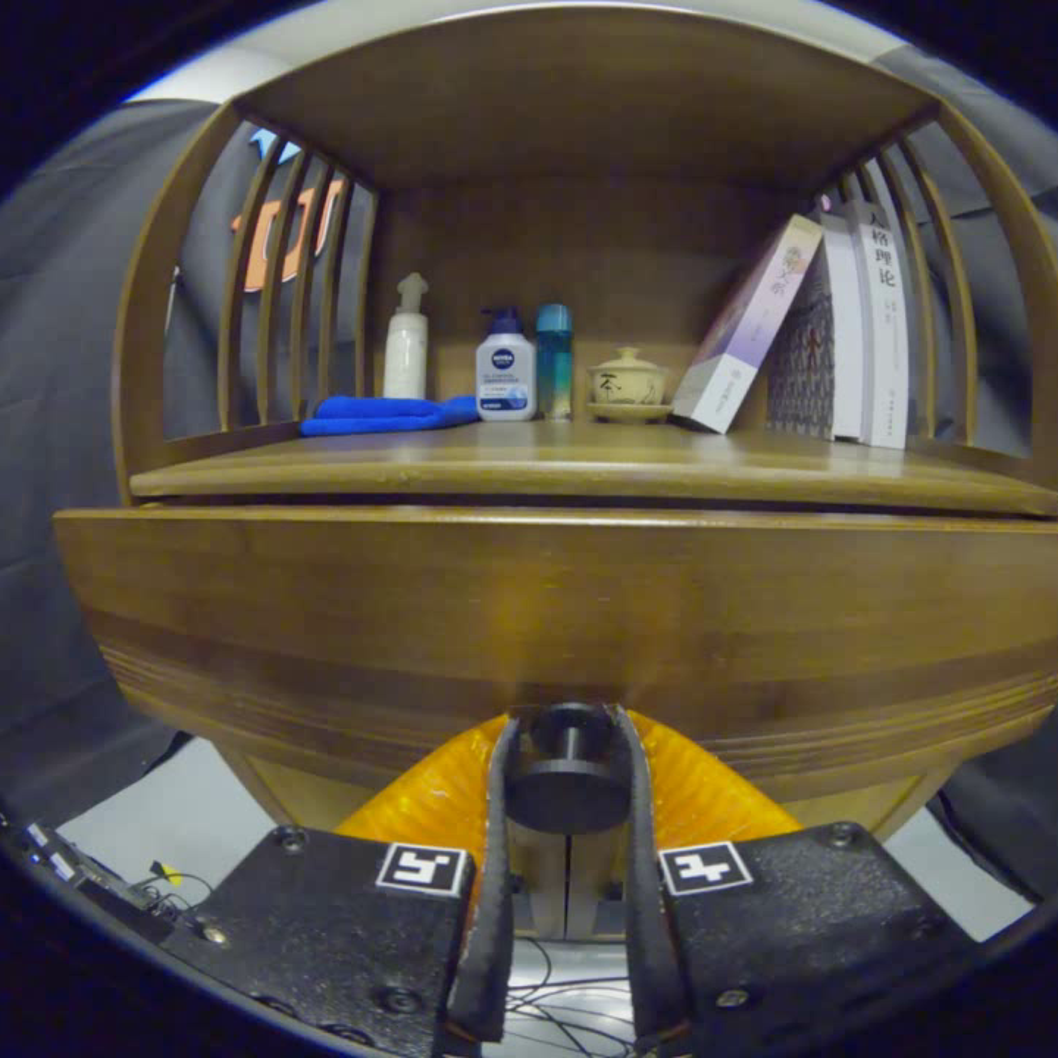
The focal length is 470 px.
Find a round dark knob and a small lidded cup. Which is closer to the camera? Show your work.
Round dark knob: pixel (567, 779), depth: about 10.7 cm
Small lidded cup: pixel (629, 382), depth: about 41.1 cm
Compare the depths: 10.7 < 41.1
Closer: round dark knob
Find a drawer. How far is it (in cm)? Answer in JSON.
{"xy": [585, 625], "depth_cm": 15.0}
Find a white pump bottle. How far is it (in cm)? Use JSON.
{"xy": [506, 371], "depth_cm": 44.7}
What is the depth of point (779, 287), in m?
0.292
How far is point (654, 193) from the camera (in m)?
0.399
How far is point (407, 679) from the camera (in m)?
0.162
